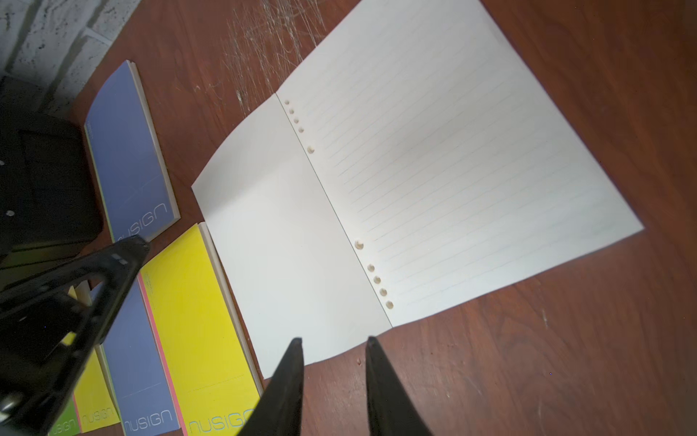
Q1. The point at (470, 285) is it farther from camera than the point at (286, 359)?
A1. yep

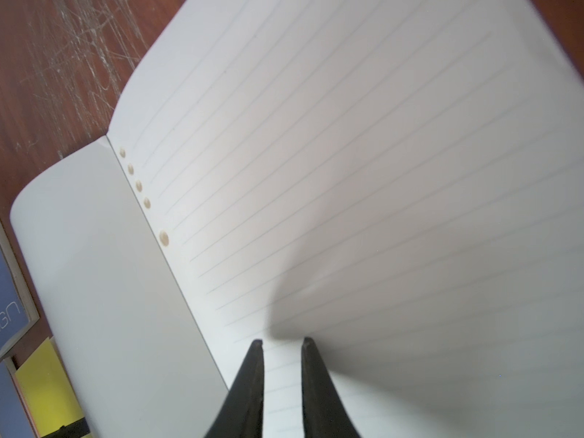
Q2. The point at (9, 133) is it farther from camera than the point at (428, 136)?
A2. yep

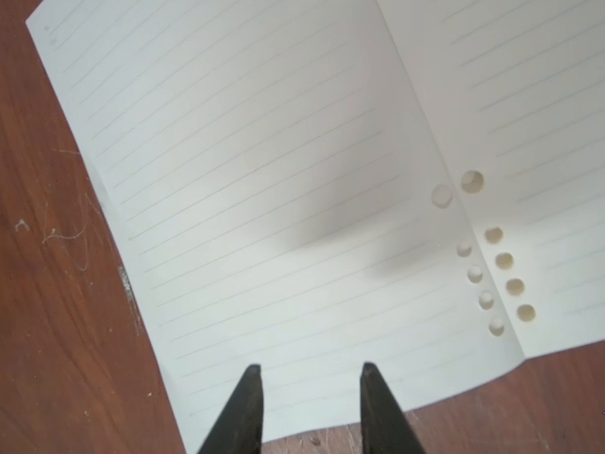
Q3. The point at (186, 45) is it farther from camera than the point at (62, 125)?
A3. nope

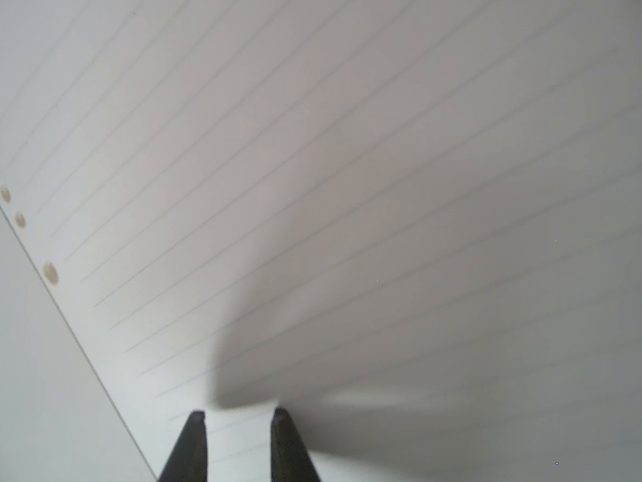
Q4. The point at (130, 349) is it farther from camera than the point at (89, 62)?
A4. yep

